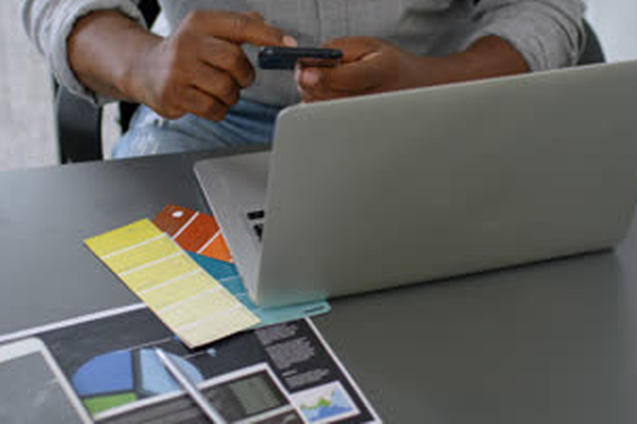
How far is the yellow swatch at (x=171, y=283) from where the picture was taken? Report lengths in metres. No need to be exact. Format: JSON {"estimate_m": 1.4}
Is the breadth of the yellow swatch at (x=171, y=283) smaller than 0.09 metres? Format: JSON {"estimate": true}
